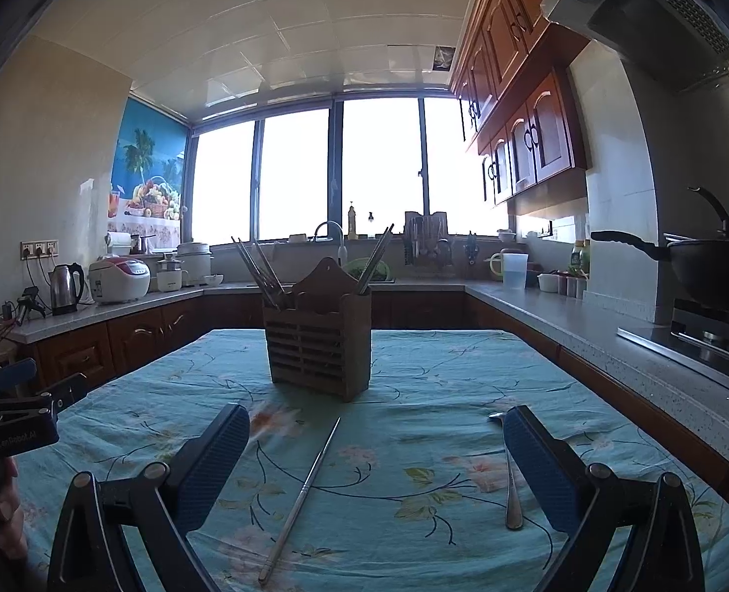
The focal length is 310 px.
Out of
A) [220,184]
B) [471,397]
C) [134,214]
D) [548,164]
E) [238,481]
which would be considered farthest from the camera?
[220,184]

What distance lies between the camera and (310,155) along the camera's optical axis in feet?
7.17

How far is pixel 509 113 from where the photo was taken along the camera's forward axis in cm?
120.0

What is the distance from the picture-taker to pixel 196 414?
32.8cm

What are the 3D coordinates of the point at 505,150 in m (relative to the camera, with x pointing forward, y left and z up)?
(1.402, -0.756, 0.809)

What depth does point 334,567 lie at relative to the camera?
0.13 meters

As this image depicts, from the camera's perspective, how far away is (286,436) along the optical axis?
29.4 cm

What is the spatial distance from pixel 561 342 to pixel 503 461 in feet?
1.20

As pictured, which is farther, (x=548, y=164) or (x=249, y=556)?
(x=548, y=164)

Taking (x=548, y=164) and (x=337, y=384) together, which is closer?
(x=337, y=384)

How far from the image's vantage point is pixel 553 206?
1437 millimetres

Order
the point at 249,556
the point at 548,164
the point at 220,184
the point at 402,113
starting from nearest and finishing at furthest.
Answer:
1. the point at 249,556
2. the point at 548,164
3. the point at 402,113
4. the point at 220,184

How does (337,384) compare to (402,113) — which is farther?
(402,113)

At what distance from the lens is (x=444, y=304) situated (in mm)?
1460

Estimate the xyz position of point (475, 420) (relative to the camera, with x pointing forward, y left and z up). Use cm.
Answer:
(31.4, -12.8, -14.3)

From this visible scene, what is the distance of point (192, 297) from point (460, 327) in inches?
56.42

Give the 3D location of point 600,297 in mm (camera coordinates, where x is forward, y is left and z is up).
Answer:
(746, -737, 10)

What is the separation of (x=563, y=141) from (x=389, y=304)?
42.36 inches

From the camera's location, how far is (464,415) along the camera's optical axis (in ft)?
1.07

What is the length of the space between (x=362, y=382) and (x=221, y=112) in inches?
110.16

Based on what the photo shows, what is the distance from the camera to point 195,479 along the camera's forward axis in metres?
0.06

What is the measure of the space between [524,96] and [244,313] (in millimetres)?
1760

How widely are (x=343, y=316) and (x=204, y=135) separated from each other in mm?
2795
